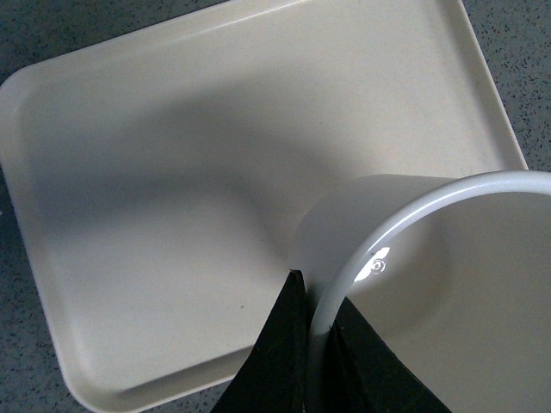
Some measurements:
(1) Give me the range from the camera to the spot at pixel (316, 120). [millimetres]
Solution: 211 mm
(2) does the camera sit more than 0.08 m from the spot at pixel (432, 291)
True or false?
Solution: True
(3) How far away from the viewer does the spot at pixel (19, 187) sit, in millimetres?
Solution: 203 mm
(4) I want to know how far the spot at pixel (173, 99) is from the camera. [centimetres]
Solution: 21 cm
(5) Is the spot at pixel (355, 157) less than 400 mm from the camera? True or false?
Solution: True
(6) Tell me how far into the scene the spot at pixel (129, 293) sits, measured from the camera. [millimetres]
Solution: 199 mm
